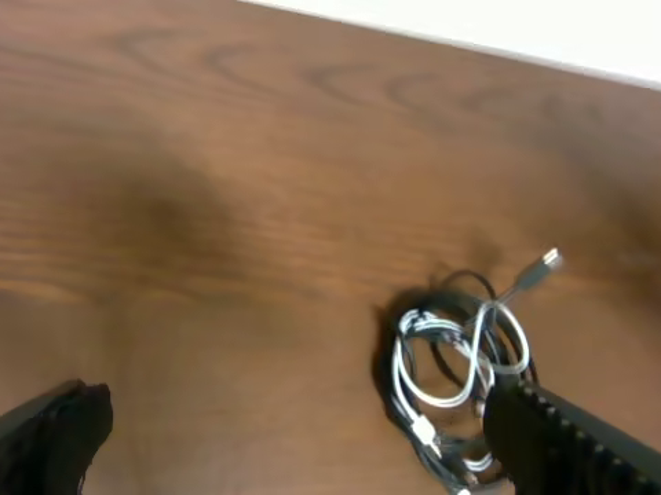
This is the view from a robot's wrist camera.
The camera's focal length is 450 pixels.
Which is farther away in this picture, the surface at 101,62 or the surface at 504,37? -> It's the surface at 504,37.
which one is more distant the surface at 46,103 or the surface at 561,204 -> The surface at 561,204 is the farther one.
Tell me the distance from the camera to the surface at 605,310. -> Close to 49.1 cm.
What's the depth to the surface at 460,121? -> The surface at 460,121 sits about 53.6 cm away.
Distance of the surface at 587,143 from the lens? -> I'd estimate 61.4 cm.
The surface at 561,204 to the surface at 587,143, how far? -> Around 13.6 cm.
